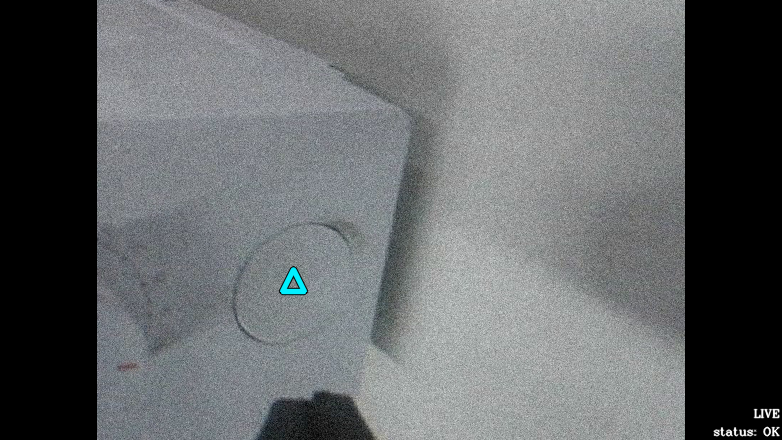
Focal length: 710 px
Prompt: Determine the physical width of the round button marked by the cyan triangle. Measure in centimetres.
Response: 3.5

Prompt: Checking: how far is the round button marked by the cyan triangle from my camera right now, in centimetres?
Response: 17.9

